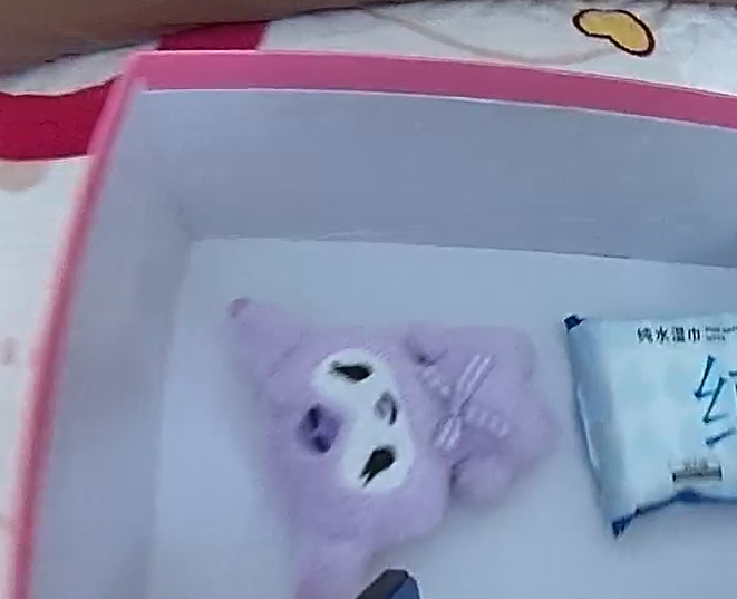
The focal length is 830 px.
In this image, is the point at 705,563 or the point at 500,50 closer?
the point at 705,563

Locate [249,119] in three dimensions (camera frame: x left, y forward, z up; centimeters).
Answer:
(4.1, 27.3, 6.0)

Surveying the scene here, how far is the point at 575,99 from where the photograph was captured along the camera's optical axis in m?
0.255

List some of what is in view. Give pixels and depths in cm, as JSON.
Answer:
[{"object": "flat blue-and-white wet wipes pack", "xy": [726, 421], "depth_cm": 28.9}, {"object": "purple plush toy", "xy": [391, 421], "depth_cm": 27.0}, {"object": "open pink box", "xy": [536, 86], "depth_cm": 25.2}]

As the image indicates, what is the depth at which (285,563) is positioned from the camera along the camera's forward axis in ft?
0.932

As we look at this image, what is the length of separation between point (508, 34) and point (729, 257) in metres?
0.152

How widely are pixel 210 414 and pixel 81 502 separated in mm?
91

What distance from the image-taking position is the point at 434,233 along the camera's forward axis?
13.10 inches

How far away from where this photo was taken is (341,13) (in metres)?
0.394

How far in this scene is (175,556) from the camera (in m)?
0.286

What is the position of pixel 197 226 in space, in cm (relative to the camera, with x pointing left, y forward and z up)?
(7.1, 33.7, 3.0)

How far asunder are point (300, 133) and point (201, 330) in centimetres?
9.3

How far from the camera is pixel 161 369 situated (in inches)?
12.29

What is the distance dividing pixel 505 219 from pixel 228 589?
17.2cm

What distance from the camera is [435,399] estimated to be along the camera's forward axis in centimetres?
27.8

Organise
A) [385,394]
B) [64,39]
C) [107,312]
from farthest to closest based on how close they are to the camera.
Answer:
[64,39] → [385,394] → [107,312]

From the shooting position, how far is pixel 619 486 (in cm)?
27.8

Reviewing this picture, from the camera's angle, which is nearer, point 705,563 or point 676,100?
point 676,100
